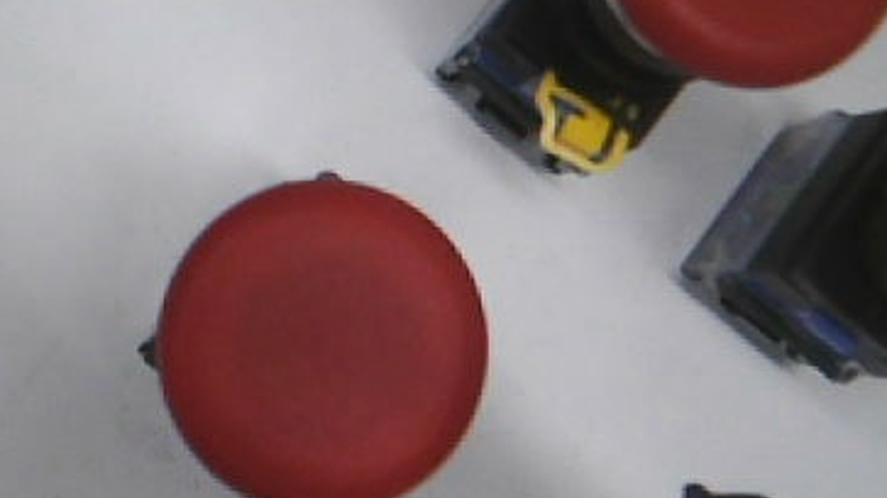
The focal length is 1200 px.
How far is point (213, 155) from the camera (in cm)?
20.7
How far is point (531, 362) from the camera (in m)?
0.21
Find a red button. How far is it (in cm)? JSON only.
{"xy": [323, 345], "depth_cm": 13.5}
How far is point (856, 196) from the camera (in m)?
0.18
